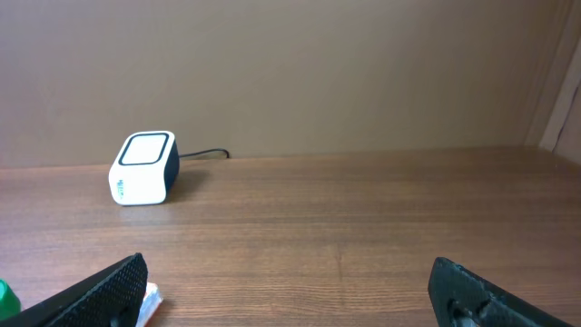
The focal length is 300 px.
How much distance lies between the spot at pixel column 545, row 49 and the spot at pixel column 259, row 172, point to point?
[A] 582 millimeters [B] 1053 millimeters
[A]

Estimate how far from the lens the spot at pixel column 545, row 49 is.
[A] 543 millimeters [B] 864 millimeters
[A]

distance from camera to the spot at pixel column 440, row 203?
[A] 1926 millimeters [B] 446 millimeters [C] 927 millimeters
[B]

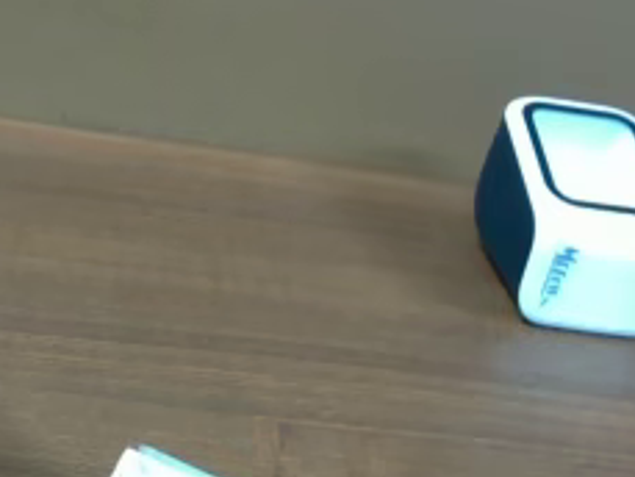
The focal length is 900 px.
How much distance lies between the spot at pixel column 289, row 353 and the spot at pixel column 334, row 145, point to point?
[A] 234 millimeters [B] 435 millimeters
[A]

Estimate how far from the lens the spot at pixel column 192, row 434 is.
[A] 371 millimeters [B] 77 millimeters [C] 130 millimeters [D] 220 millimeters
[A]

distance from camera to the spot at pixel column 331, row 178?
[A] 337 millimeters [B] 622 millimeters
[B]

